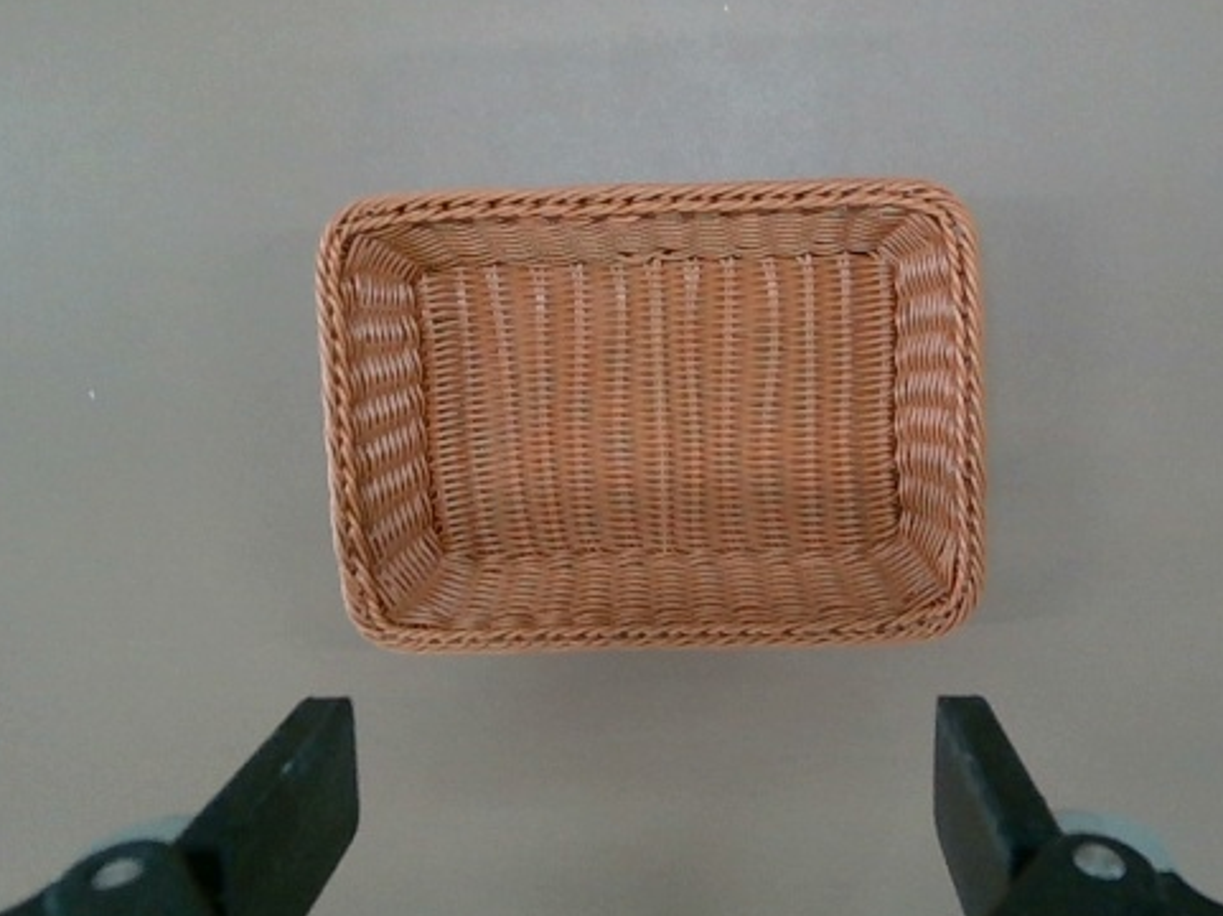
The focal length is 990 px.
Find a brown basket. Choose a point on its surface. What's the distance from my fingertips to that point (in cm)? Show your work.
Where the fingertips would meet: pixel (647, 719), depth ≈ 16.4 cm
Brown basket: pixel (636, 413), depth ≈ 57.1 cm
Forward = object depth − fingertip depth = 57.1 − 16.4 = 40.7 cm
Right of the fingertips ≈ -3.2 cm
Down from the fingertips ≈ -2.4 cm
Distance = √(forward² + right² + down²) = √(40.7² + (-3.2)² + (-2.4)²) = 40.9 cm
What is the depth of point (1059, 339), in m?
0.566
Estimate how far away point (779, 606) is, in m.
0.537
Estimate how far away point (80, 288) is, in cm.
57.2
